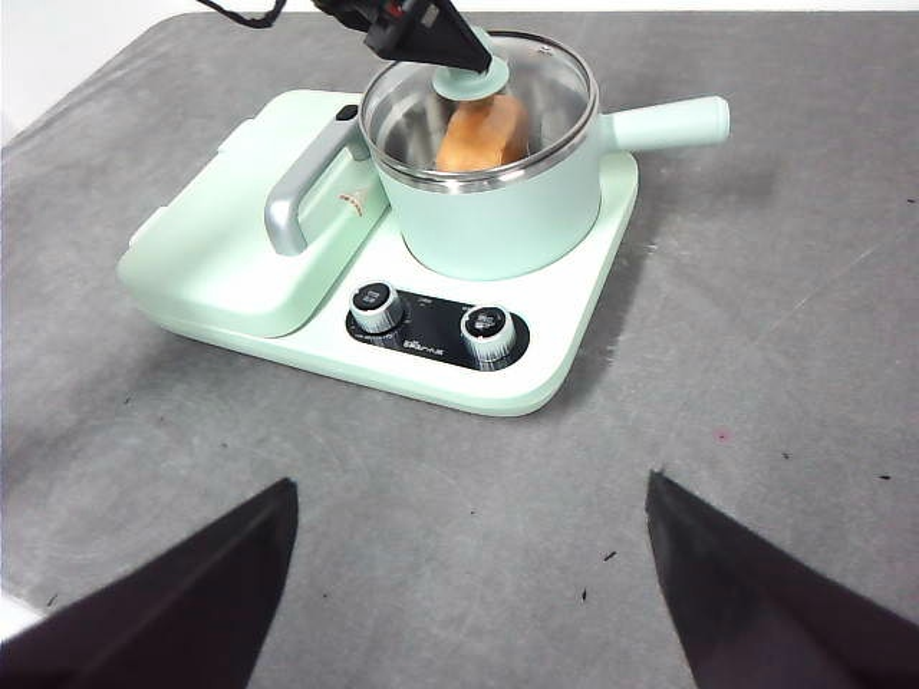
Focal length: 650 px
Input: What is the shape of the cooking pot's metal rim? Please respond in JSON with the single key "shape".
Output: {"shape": "circular"}
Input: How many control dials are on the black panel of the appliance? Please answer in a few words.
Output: Two control dials.
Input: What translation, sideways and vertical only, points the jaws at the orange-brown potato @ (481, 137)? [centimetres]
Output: right: 0.7 and up: 4.4
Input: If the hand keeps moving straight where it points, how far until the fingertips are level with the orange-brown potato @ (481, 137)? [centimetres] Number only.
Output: 33.6
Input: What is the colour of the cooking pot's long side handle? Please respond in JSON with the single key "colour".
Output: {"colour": "light green"}
